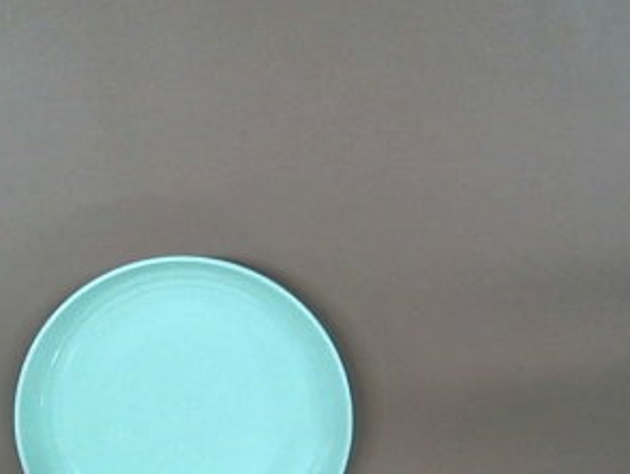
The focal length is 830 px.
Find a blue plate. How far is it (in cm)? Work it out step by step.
Position in the image: (185, 412)
Opposite edges: (16, 419), (350, 419)
Apparent size = 350 - 16 = 334 px
True size ~ 19.7 cm
Distance from the camera = focal length * true size / apparent size = 830 * 19.7 / 334 = 49.0 cm
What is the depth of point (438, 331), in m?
0.507
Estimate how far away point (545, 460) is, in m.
0.519
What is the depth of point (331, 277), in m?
0.501
